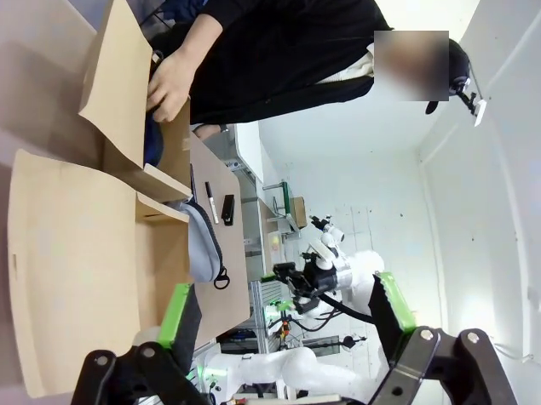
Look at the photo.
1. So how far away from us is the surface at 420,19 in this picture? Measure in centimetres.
189.8 centimetres or so.
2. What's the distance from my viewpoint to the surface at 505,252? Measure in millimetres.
It's roughly 1767 millimetres from the lens.
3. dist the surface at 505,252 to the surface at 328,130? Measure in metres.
Looks like 2.042 metres.
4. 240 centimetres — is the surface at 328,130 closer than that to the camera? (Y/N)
N
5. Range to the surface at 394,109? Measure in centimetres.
Maybe 274.6 centimetres.
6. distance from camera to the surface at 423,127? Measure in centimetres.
It's roughly 297.5 centimetres from the lens.
